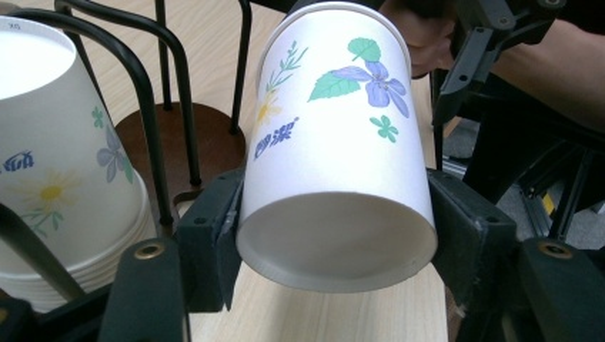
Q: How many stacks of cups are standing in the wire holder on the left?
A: There is one stack in the holder.
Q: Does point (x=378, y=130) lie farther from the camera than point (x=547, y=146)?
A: No
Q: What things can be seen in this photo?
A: Paper cups, a wire holder, black gripper jaws, a pale wooden surface, part of a person's arm
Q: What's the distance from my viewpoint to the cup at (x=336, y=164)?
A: 6.2cm
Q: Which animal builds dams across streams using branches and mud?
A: The beaver
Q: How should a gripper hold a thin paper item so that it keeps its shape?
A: It should squeeze gently, because thin paper walls can easily be crushed.
